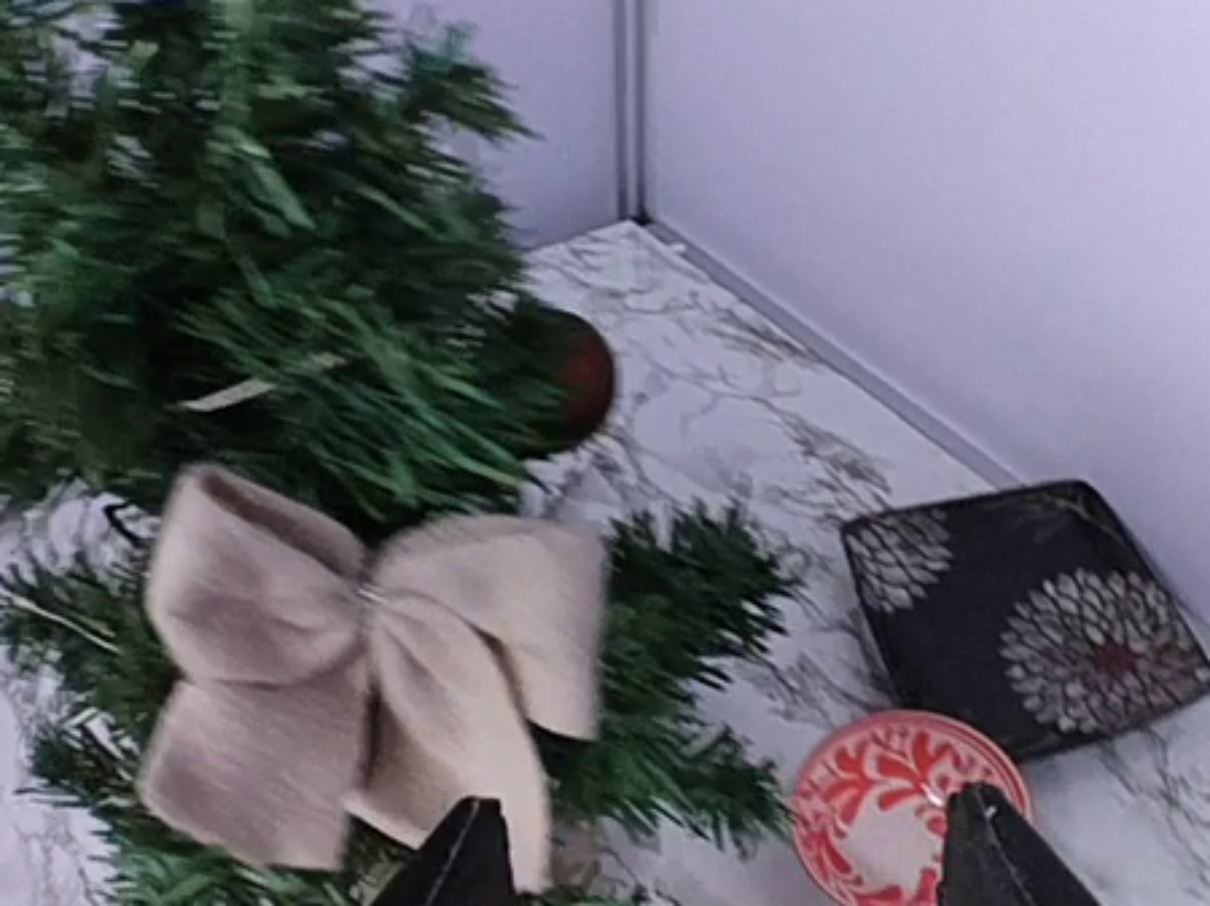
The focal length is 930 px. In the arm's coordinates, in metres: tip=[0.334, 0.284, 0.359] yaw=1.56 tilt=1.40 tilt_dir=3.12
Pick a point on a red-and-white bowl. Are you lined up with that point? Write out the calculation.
Red-and-white bowl: at (891, 810)
Spot straight below the gripper: below the picture
Error right in the picture ≈ 0.100 m
Error up in the picture ≈ 0.171 m
Picture right, in the arm's axes = (cos(yaw), sin(yaw)) = (cos(1.56), sin(1.56)) = (0.011, 1.000)
Picture up, in the arm's axes = (-sin(yaw), cos(yaw)) = (-1.000, 0.011)
Move = error right × picture right + error up × picture up = 0.100 × (0.011, 1.000) + 0.171 × (-1.000, 0.011) = (-0.170, 0.102) m
Target = tip + move = (0.334, 0.284) + (-0.170, 0.102) = (0.164, 0.386) m
Distance to move = √((-0.170)² + 0.102²) = 0.198 m
Lined up (within 0.02 m)? 0.198 ≥ 0.02, so no
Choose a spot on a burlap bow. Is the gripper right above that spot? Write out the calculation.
Burlap bow: at (367, 676)
Spot straight below the gripper: below the picture
Error right in the picture ≈ -0.069 m
Error up in the picture ≈ 0.055 m
Picture right, in the arm's axes = (cos(yaw), sin(yaw)) = (cos(1.56), sin(1.56)) = (0.011, 1.000)
Picture up, in the arm's axes = (-sin(yaw), cos(yaw)) = (-1.000, 0.011)
Move = error right × picture right + error up × picture up = -0.069 × (0.011, 1.000) + 0.055 × (-1.000, 0.011) = (-0.056, -0.068) m
Target = tip + move = (0.334, 0.284) + (-0.056, -0.068) = (0.278, 0.216) m
Distance to move = √((-0.056)² + (-0.068)²) = 0.088 m
Lined up (within 0.02 m)? 0.088 ≥ 0.02, so no
